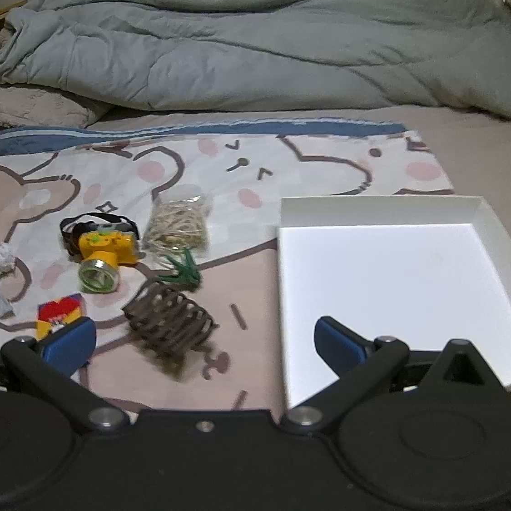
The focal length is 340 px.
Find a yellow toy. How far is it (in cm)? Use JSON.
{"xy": [106, 249], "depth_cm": 39.8}
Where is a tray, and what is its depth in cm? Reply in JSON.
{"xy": [429, 270], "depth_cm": 36.2}
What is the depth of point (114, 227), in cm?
41.8
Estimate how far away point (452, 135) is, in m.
0.60
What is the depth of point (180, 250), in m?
0.43
